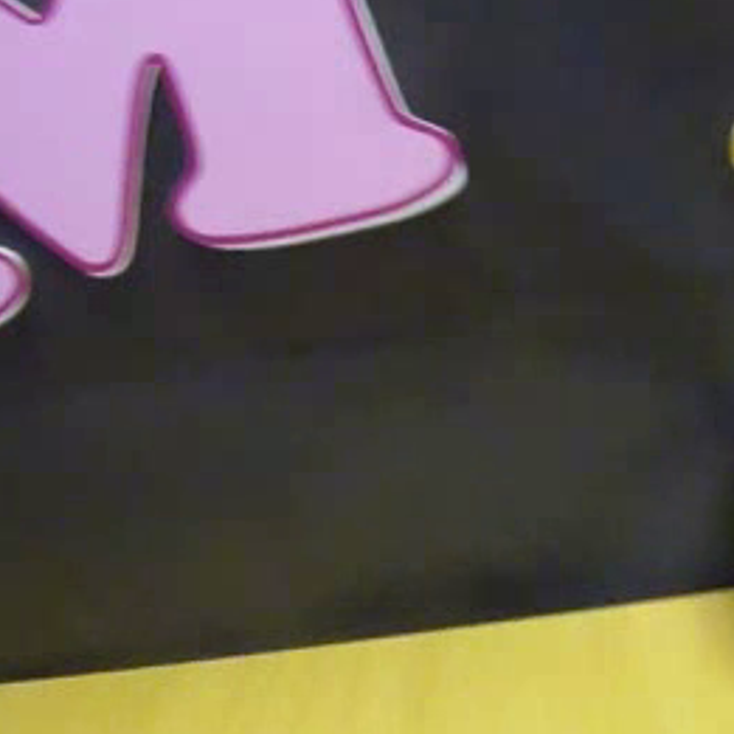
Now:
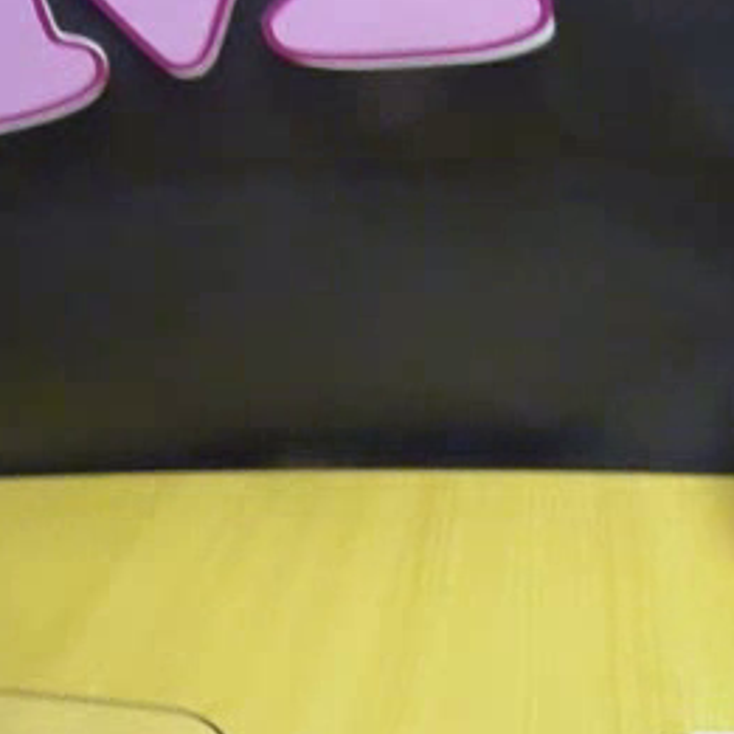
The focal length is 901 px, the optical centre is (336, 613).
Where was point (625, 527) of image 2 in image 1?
[620, 666]
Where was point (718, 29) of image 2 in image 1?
[627, 134]
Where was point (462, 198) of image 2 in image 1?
[401, 359]
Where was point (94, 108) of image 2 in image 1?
[20, 318]
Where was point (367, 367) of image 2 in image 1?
[338, 536]
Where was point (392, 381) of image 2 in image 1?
[365, 545]
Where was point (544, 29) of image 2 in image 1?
[454, 176]
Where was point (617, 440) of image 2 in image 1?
[598, 569]
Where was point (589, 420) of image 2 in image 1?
[567, 555]
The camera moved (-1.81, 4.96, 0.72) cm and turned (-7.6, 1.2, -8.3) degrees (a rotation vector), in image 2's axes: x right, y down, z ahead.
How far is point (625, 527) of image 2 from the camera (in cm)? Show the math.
In image 1: (620, 666)
Lens distortion: too large to triangulate
Estimated depth ≈ 57.8 cm
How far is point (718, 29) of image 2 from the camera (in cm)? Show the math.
In image 1: (627, 134)
Lens distortion: too large to triangulate
Estimated depth ≈ 36.0 cm
